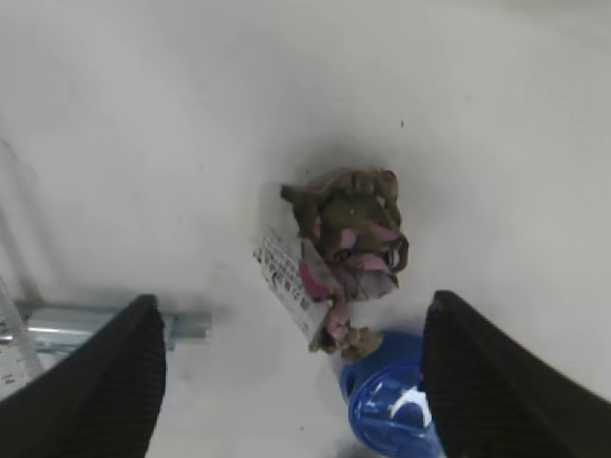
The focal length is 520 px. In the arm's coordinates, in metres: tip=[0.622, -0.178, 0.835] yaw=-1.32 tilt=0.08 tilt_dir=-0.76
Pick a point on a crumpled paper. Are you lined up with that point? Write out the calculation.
Crumpled paper: at (348, 247)
Spot straight below the gripper: (284, 261)
Offset right in the picture ≈ 0.018 m
Offset up in the picture ≈ 0.004 m
Picture right, in the arm's axes = (cos(yaw), sin(yaw)) = (cos(-1.32), sin(-1.32)) = (0.248, -0.969)
Picture up, in the arm's axes = (-sin(yaw), cos(yaw)) = (0.969, 0.248)
Move = offset right × picture right + offset up × picture up = 0.018 × (0.248, -0.969) + 0.004 × (0.969, 0.248) = (0.008, -0.016) m
Target = tip + move = (0.622, -0.178) + (0.008, -0.016) = (0.630, -0.194) m
Length of the move = √(0.008² + (-0.016)²) = 0.018 m
Lined up (within 0.02 m)? 0.018 < 0.02, so yes
